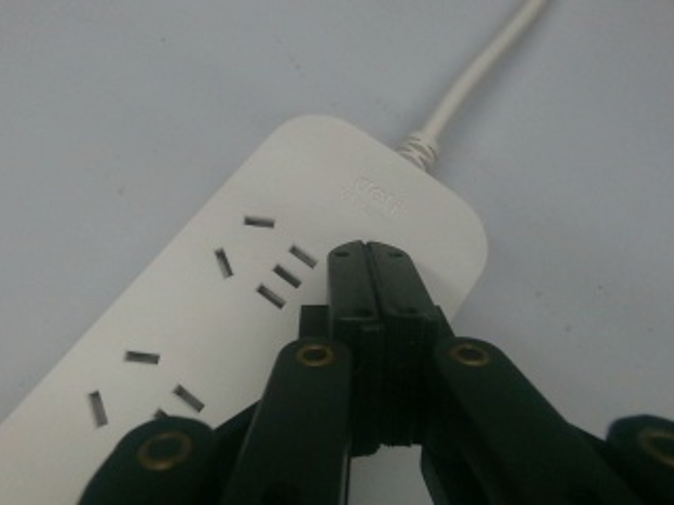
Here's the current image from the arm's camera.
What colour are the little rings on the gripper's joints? Gold or brass
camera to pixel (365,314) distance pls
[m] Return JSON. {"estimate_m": 0.077}
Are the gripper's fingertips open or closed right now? Closed
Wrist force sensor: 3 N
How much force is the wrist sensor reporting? 3 N
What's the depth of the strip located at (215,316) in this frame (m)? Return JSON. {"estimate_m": 0.112}
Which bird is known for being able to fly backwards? The hummingbird
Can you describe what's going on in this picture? A white power strip lies at an angle on a plain, pale surface, with its cord running off toward the top of the view. A dark gripper reaches in from the bottom, its fingertips over the right side of the strip.
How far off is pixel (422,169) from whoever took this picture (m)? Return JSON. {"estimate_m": 0.145}
